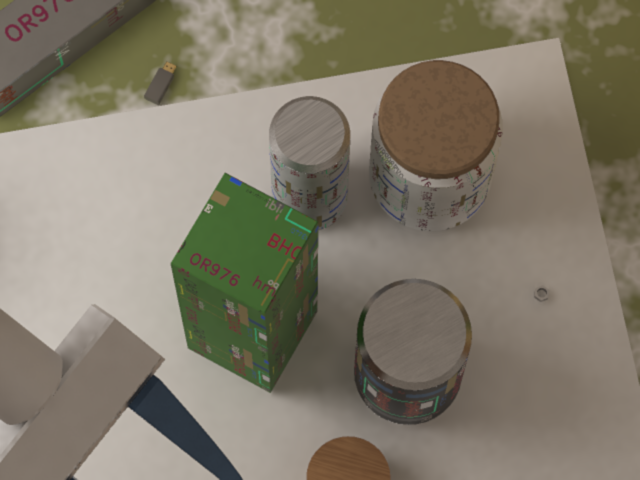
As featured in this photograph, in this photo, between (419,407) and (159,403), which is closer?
(159,403)

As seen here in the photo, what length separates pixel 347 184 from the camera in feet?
5.138

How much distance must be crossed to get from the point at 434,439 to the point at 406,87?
24.3 centimetres

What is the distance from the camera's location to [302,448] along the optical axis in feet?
5.119

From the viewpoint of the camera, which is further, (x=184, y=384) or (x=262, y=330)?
(x=184, y=384)

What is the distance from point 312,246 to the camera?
1419 mm

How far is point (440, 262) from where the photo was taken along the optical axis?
1.599 m

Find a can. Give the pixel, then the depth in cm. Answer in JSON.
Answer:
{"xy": [411, 351], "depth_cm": 146.7}

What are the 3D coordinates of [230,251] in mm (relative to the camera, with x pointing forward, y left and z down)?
(1385, 54, 7)

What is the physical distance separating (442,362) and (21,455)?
35.9cm

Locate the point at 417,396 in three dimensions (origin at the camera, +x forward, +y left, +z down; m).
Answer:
(1.481, -0.063, 0.101)

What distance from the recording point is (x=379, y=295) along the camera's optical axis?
1.478 meters

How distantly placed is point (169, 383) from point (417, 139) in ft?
0.807

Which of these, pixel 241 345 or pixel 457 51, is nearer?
pixel 241 345

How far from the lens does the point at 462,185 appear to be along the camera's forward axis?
1514mm

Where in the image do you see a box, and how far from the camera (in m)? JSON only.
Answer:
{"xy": [247, 281], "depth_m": 1.380}

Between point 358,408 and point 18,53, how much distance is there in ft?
1.124

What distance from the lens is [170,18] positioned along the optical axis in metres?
1.654

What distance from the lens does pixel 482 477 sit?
155.5 centimetres
